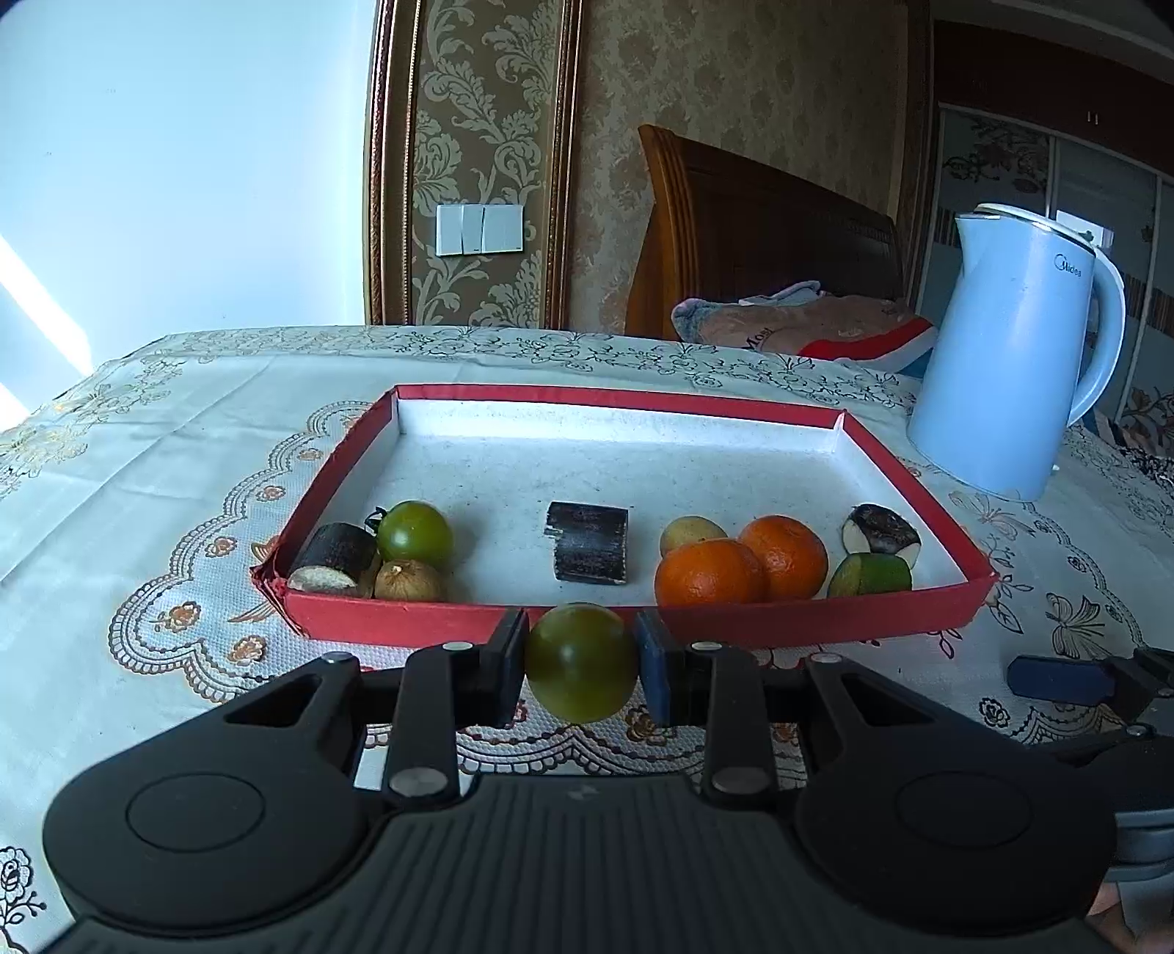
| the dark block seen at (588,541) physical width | 0.03 meters |
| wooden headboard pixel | (771,235) |
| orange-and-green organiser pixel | not in the image |
